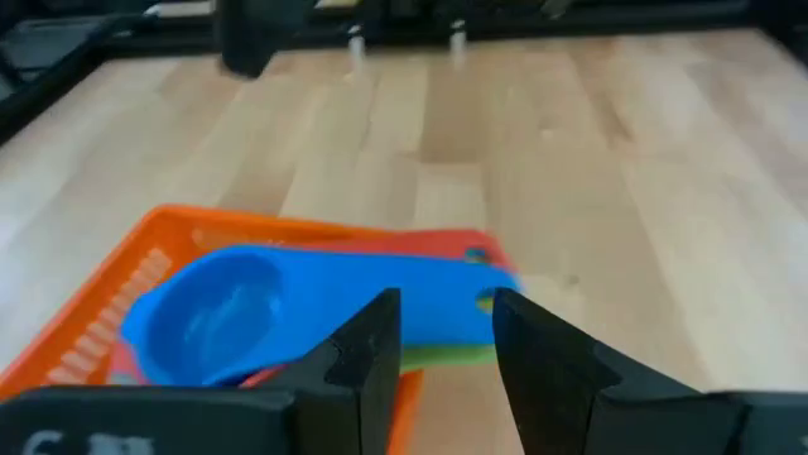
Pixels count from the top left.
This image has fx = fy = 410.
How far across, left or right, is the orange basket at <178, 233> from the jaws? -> That's 129 mm left.
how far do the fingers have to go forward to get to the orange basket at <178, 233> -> Estimated 100 mm.
